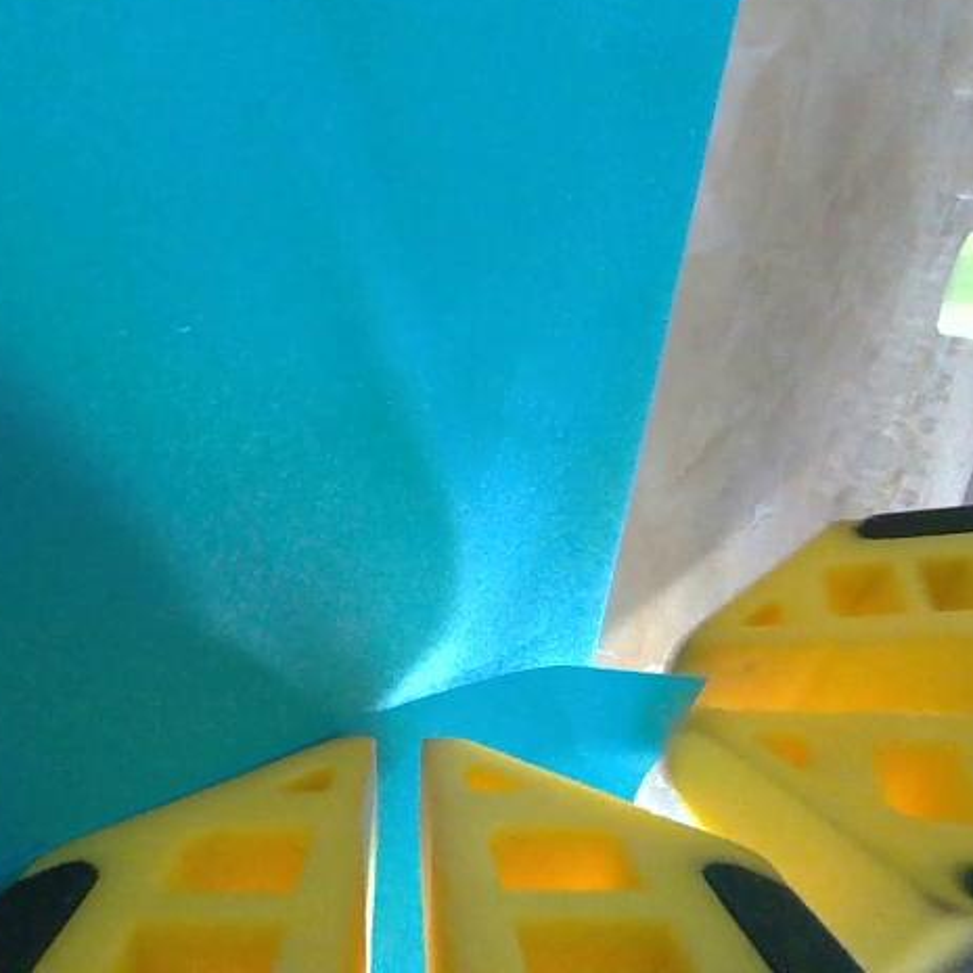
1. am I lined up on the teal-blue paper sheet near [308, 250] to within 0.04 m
no
